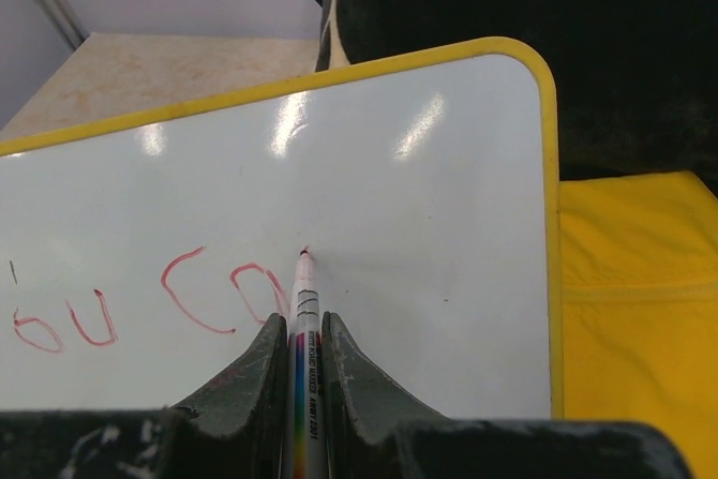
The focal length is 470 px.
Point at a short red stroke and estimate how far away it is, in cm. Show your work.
Location: (25, 320)
Edges: (13, 321), (64, 346)
Size in the image = sqrt((64 - 13)^2 + (346 - 321)^2) = 57 px
Actual size ≈ 2.7 cm
Distance = focal length * actual size / size in the image = 470 * 2.7 / 57 = 22.3 cm
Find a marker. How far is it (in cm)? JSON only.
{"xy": [302, 475], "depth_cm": 8.8}
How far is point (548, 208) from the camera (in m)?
0.190
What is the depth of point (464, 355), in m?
0.216
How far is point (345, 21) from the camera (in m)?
0.358
